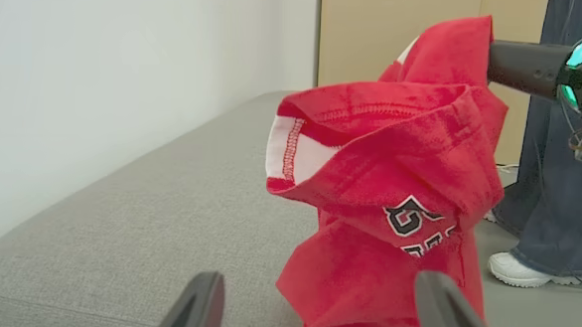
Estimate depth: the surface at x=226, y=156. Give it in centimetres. 74.7
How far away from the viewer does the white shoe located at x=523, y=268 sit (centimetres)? 105.2
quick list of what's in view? red garment, robot arm, gripper fingers, grey surface, person's legs, white shoes
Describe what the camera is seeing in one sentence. A dark robot arm with a glowing green ring holds up a red garment with white trim over a grey surface, while someone in jeans and white shoes stands behind.
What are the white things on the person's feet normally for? protecting feet while walking
